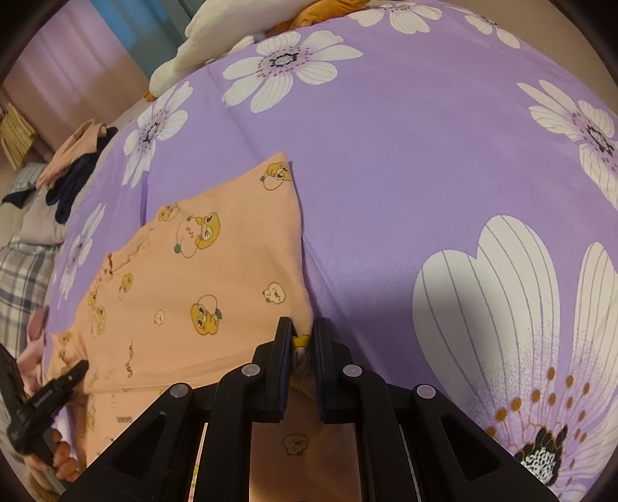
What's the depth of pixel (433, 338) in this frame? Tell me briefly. Roughly 8.9cm.
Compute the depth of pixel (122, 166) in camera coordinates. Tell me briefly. It's 38.5cm away.
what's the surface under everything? a purple bedspread with white flowers
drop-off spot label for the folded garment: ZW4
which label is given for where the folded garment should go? the folded garment should go to ZW4.
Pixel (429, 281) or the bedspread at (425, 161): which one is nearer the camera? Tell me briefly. Going with pixel (429, 281).
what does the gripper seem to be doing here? it seems to be handling or folding a piece of peach fabric with cartoon prints.
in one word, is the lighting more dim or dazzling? dim
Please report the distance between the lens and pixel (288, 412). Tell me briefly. Roughly 9.4cm from the viewpoint.
